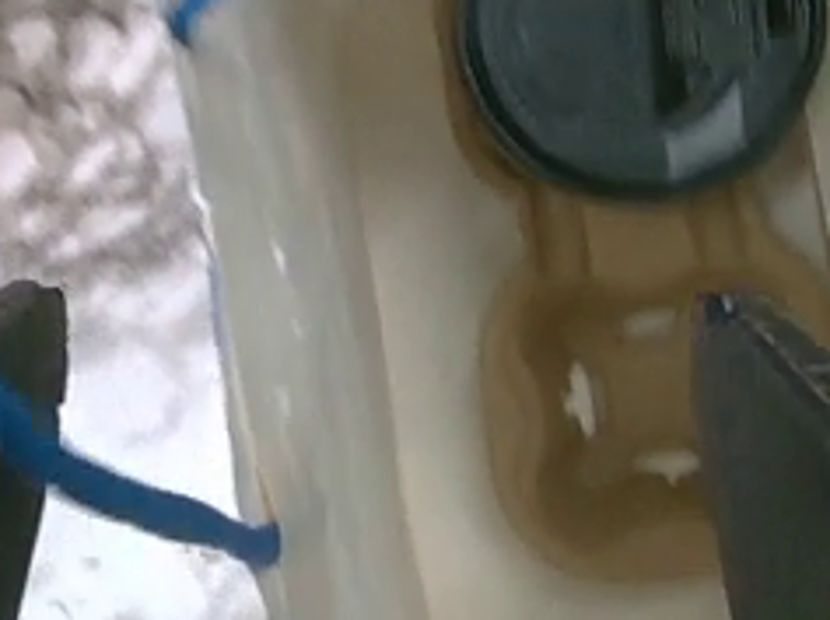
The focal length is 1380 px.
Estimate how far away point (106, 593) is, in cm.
46.3
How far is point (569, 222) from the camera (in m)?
0.402
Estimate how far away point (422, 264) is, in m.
0.459
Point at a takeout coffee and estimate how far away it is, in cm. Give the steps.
Pixel: (646, 19)
Edge pixels: (453, 21), (824, 21)
Size in pixels = 824 − 453 = 371 px
Actual size ≈ 8.7 cm
Distance from the camera = focal length × actual size ÷ size in pixels = 1380 × 8.7 ÷ 371 = 32.4 cm
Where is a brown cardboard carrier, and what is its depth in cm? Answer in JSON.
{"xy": [607, 422], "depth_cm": 43.7}
